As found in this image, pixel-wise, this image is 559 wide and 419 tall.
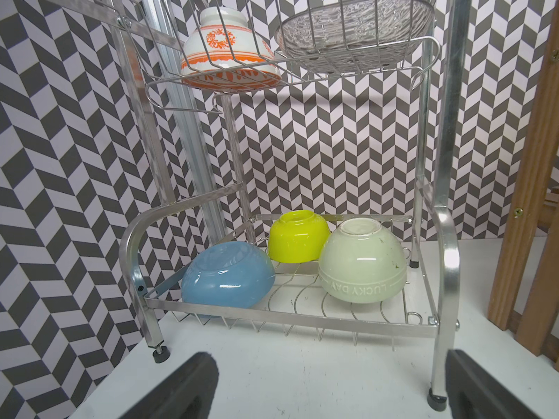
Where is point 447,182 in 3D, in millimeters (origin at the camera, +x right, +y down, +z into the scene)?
(155, -24, 199)

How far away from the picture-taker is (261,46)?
276mm

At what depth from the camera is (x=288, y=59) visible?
231 mm

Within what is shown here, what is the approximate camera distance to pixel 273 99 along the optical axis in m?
0.482

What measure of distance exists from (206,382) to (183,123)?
19.72 inches

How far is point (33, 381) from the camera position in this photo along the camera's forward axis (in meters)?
0.301

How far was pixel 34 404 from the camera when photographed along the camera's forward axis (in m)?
0.300

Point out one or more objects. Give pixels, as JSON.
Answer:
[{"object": "silver wire dish rack", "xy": [444, 254]}]

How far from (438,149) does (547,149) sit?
3.72 inches

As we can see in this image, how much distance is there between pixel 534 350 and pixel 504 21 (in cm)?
45.1

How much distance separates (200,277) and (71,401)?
238 millimetres

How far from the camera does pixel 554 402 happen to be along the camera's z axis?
17.1 cm

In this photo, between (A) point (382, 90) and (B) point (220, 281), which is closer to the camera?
(B) point (220, 281)

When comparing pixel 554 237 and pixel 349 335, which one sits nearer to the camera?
pixel 554 237

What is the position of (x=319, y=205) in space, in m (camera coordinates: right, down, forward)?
(0.096, -0.006, 0.524)

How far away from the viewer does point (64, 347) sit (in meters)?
0.330

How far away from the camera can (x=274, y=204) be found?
55.3 centimetres

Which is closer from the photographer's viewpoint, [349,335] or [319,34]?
[319,34]
